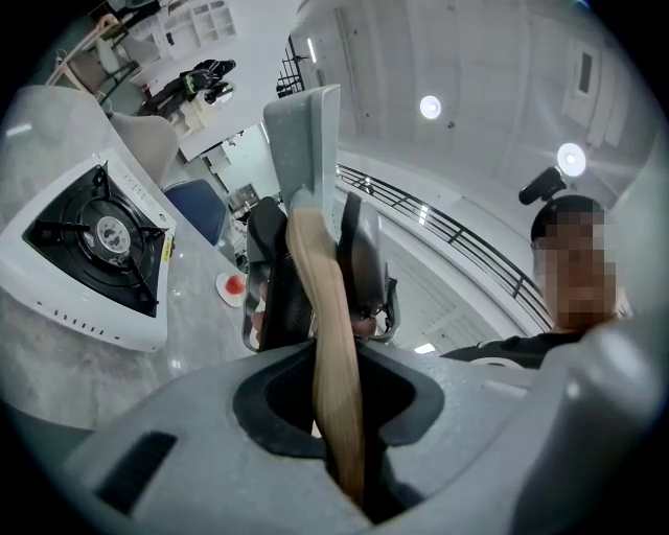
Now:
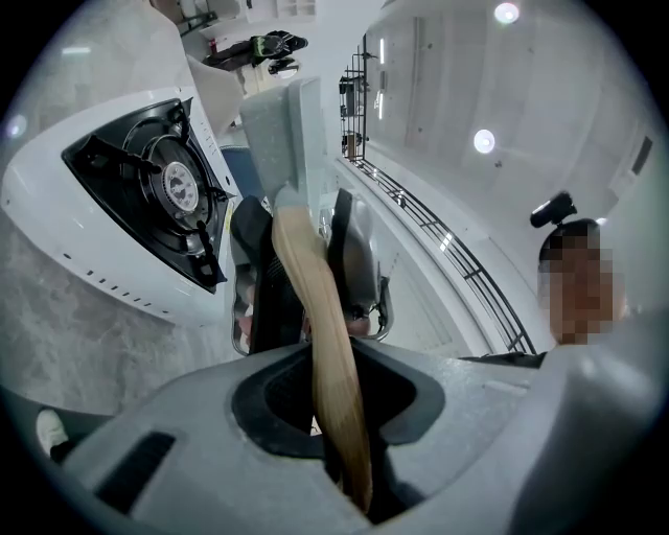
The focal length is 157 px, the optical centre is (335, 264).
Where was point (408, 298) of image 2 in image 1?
[402, 279]
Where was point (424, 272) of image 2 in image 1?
[408, 248]
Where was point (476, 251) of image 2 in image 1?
[454, 214]
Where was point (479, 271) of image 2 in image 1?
[461, 231]
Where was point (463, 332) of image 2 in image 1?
[464, 295]
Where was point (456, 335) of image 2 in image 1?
[458, 301]
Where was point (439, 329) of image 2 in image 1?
[441, 299]
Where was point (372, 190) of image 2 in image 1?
[337, 186]
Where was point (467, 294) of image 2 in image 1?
[458, 258]
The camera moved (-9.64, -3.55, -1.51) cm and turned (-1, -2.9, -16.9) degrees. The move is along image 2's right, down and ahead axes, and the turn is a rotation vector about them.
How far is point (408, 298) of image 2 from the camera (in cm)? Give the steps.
Same point in image 1: (402, 279)
Lens distortion: small
With the camera's turn undone = (402, 279) rotated by (1, 2.9, 16.9) degrees = (404, 297)
Shift in x = 404 - 408 = -4 px, too small to triangulate
Estimated depth ≈ 280.0 cm
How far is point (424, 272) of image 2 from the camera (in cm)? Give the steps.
Same point in image 1: (408, 248)
Lens distortion: too large to triangulate
Estimated depth ≈ 189.2 cm
